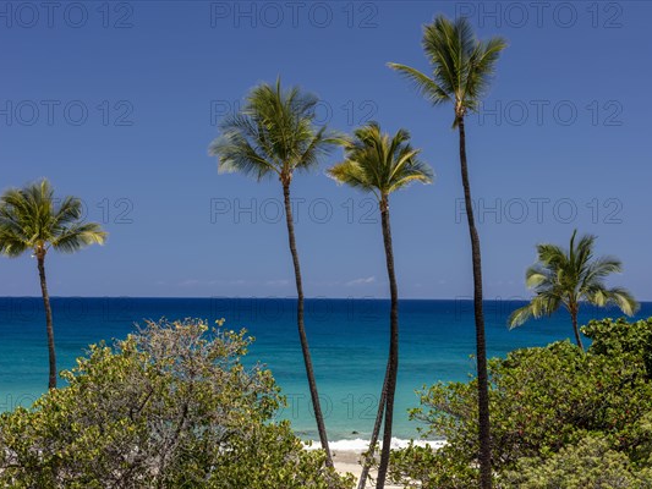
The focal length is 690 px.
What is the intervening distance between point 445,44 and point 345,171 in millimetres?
5212

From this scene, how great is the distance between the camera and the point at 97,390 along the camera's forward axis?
13771 mm

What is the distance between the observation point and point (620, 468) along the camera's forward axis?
15101 mm

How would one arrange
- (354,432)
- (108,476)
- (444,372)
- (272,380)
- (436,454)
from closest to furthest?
(108,476) → (272,380) → (436,454) → (354,432) → (444,372)

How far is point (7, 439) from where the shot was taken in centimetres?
1349

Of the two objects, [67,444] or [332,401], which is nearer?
[67,444]

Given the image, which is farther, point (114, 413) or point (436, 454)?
point (436, 454)

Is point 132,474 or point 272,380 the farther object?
point 272,380

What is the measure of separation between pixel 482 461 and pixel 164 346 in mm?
8208

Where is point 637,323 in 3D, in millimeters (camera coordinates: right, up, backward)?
(11016, -2785, -24307)

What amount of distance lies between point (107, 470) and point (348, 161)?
468 inches

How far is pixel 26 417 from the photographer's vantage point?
45.3ft

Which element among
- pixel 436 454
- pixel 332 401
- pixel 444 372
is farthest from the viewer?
pixel 444 372

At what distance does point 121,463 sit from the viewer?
1292cm

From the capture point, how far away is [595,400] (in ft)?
64.8

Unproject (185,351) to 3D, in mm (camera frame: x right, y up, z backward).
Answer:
(-2913, -2216, -14315)

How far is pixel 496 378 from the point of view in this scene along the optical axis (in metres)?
21.9

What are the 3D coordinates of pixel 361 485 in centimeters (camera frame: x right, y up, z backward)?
(113, -767, -2190)

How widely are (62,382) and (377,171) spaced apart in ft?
171

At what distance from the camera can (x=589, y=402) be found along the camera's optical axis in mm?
19875

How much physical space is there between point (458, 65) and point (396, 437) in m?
28.6

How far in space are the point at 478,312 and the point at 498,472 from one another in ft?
16.9

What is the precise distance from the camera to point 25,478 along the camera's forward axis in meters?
13.4
